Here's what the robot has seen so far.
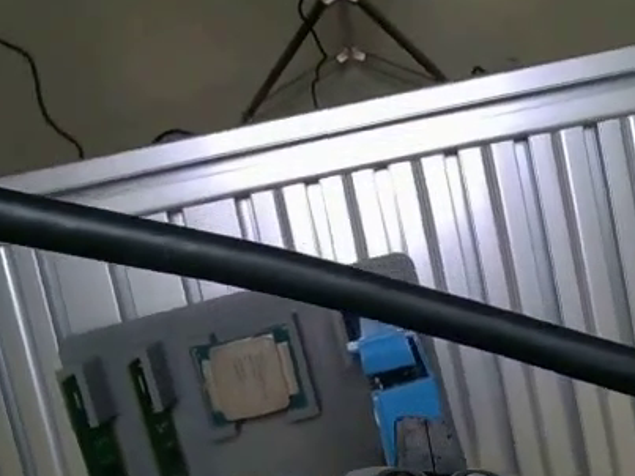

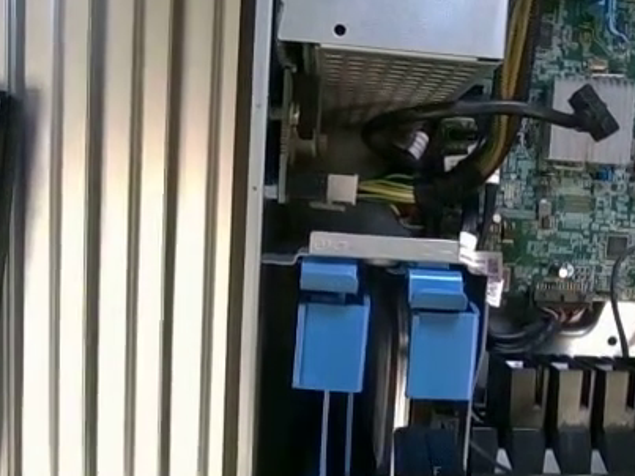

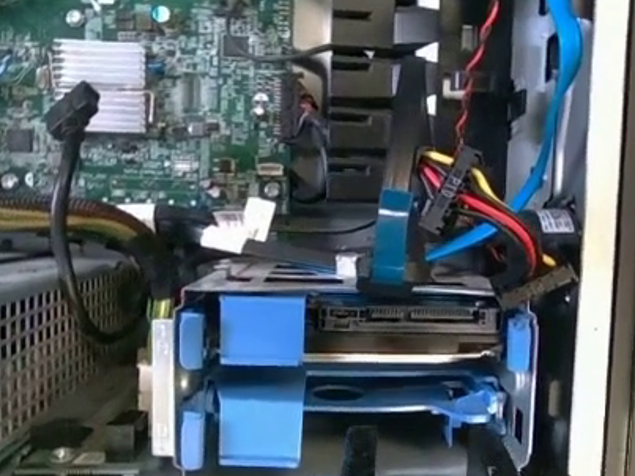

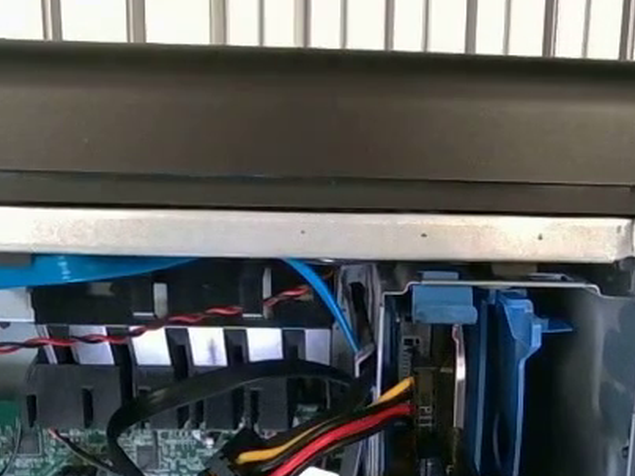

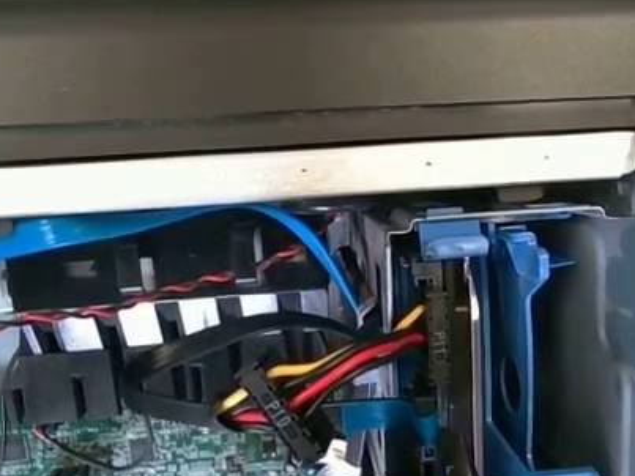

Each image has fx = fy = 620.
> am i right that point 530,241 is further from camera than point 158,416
no
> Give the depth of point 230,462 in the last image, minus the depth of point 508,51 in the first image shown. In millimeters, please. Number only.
-883
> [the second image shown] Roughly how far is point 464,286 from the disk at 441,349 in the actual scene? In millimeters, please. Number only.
20
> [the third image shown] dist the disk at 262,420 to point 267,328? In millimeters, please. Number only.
30
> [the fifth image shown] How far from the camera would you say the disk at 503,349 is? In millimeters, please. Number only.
206
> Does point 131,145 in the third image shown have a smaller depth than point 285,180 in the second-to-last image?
no
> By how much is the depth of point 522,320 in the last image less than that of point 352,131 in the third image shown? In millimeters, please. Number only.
69
